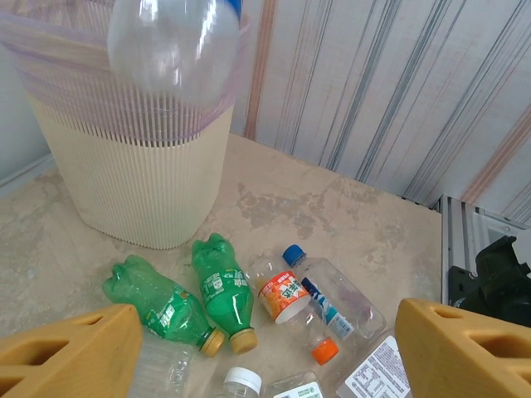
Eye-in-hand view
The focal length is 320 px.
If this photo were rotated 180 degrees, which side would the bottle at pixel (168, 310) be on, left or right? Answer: right
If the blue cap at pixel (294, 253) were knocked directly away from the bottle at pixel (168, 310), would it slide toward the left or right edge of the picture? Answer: right
